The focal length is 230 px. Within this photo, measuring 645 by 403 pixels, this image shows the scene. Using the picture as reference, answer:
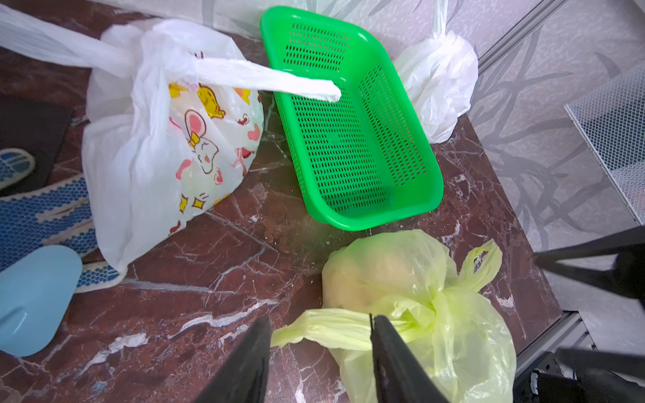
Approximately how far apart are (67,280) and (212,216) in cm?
14.6

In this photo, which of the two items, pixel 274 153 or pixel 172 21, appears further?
pixel 274 153

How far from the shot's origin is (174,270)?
0.903 ft

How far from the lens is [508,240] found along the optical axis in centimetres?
59.8

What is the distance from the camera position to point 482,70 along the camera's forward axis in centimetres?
75.9

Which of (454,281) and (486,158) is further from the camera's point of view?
(486,158)

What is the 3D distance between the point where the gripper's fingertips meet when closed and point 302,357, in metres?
0.25

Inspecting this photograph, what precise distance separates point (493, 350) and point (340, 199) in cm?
27.2

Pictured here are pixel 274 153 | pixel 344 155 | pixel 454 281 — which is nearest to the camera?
pixel 454 281

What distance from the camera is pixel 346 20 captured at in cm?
51.9

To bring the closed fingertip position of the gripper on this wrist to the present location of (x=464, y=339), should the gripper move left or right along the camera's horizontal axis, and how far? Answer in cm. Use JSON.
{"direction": "right", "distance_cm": 12.6}

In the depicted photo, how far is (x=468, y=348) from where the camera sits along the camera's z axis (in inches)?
7.66

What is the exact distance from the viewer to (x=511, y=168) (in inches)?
28.47

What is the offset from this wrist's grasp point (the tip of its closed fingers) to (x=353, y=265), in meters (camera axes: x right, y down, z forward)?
(0.041, 0.027, 0.189)

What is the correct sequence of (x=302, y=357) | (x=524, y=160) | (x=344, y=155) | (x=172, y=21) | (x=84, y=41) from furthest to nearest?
1. (x=524, y=160)
2. (x=344, y=155)
3. (x=302, y=357)
4. (x=172, y=21)
5. (x=84, y=41)

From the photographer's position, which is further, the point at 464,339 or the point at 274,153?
the point at 274,153

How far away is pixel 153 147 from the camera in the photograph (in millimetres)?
187

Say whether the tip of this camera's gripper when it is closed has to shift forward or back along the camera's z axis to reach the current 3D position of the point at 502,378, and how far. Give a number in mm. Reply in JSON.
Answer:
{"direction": "forward", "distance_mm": 90}

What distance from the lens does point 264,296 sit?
1.007 ft

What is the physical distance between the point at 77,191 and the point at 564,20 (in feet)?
3.52

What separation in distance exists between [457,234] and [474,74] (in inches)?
12.29

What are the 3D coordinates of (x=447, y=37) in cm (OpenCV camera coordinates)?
(23.2, -27.8, 41.2)

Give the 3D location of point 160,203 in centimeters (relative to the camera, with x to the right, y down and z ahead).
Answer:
(-15.5, 0.3, 21.7)

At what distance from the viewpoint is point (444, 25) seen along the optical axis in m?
0.40

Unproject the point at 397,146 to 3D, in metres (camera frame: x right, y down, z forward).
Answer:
(0.156, -0.102, 0.458)

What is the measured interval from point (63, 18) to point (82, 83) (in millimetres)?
109

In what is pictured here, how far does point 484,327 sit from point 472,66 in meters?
0.44
